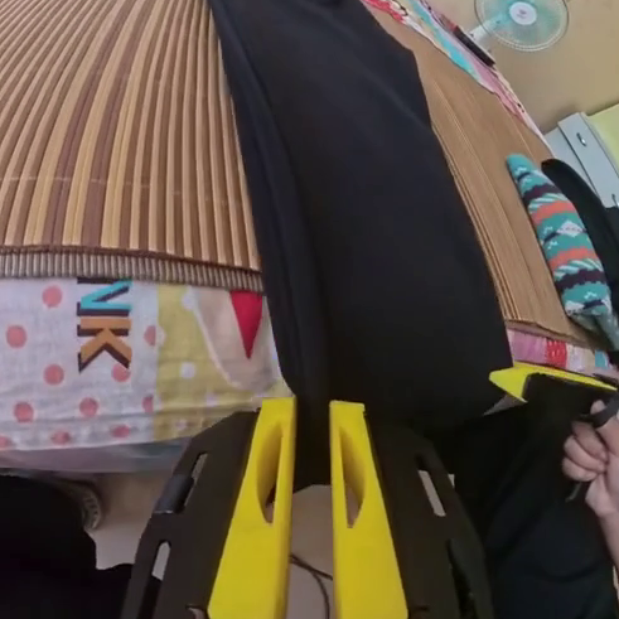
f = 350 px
Question: If I'm looking through this camera, how far away is pixel (x=206, y=420)? (in cm) Round it.
Answer: 19 centimetres.

Question: Measure how far pixel (x=144, y=401) and pixel (x=163, y=391) are from each other. (in cm) Round it.
Answer: 1 centimetre.

Question: What is the direct line distance between pixel (x=72, y=265) and pixel (x=104, y=449)? (in cm) Round it.
Answer: 10 centimetres.

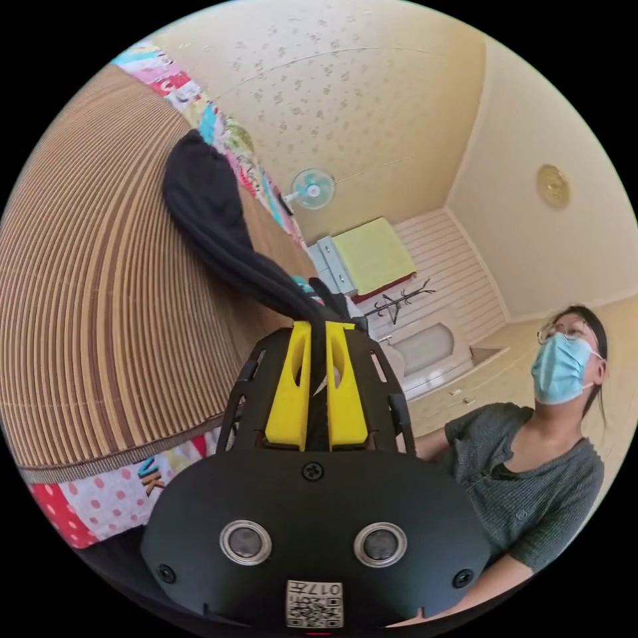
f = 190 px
Question: If I'm looking through this camera, how far away is pixel (x=411, y=238)? (in cm) Round it.
Answer: 284 centimetres.

Question: Measure how far pixel (x=411, y=238) and pixel (x=420, y=379) are from each other. (in cm) Round it.
Answer: 240 centimetres.

Question: What is the direct line distance between pixel (x=387, y=233) and pixel (x=393, y=276)? (in cm) Round it.
Answer: 70 centimetres.

